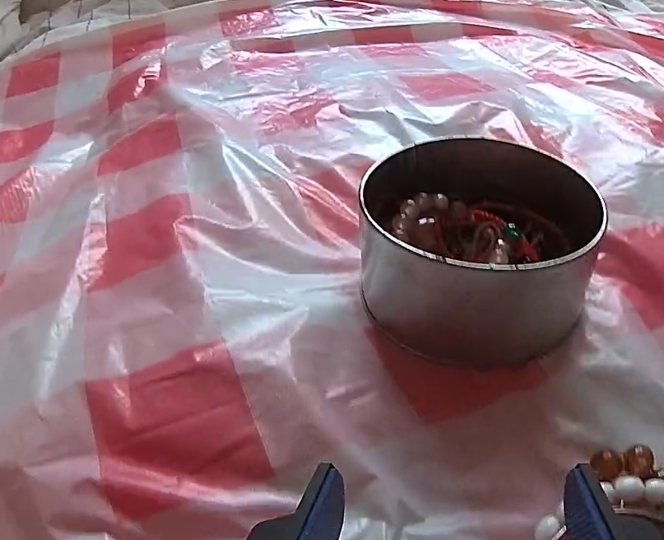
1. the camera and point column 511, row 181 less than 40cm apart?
Yes.
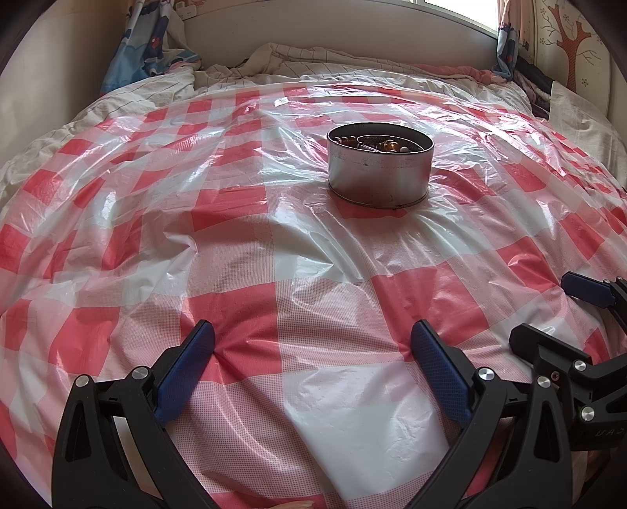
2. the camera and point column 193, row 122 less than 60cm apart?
Yes.
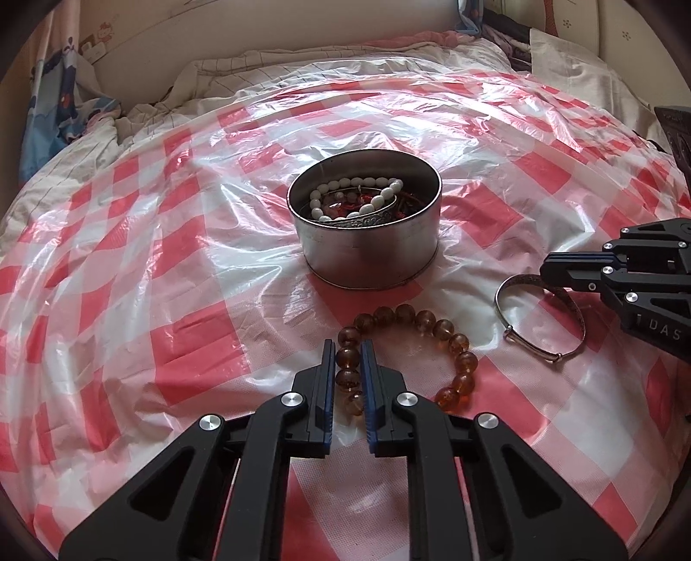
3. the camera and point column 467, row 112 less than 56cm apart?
Yes.
